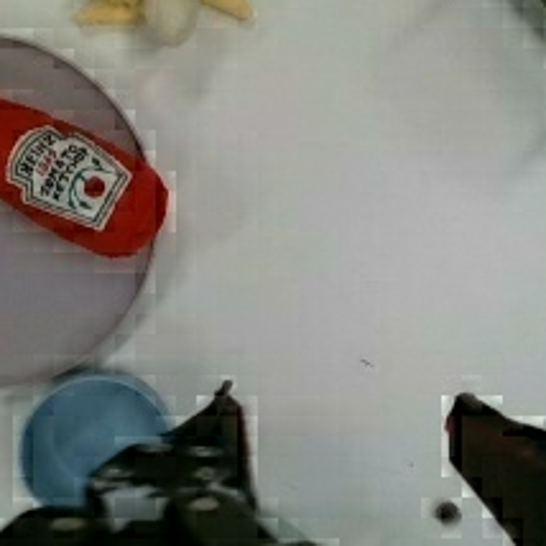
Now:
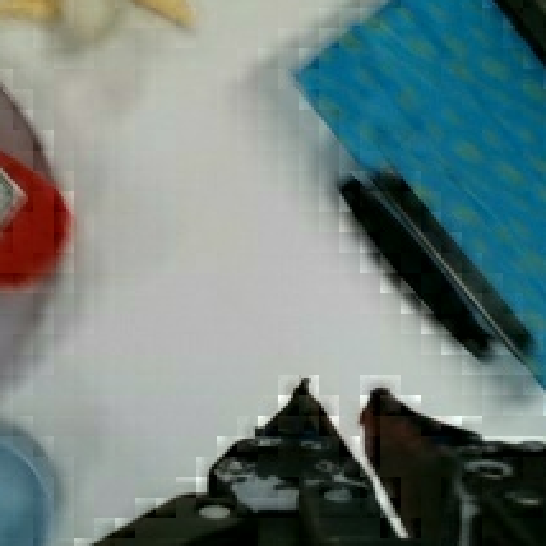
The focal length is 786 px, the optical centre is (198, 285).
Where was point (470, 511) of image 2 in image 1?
on the gripper
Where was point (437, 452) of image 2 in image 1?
on the gripper
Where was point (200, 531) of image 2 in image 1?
on the gripper
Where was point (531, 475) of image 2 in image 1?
on the gripper
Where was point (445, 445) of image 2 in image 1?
on the gripper
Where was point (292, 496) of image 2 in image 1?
on the gripper
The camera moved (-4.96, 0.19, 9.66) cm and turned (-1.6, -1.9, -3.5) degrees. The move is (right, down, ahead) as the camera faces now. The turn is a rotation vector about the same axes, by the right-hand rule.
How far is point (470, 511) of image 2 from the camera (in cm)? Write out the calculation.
Same point in image 1: it moves with the camera, so can't triangulate
Depth by eye ≈ 11.3 cm
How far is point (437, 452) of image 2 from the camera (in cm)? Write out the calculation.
Same point in image 1: it moves with the camera, so can't triangulate
Depth by eye ≈ 13.2 cm
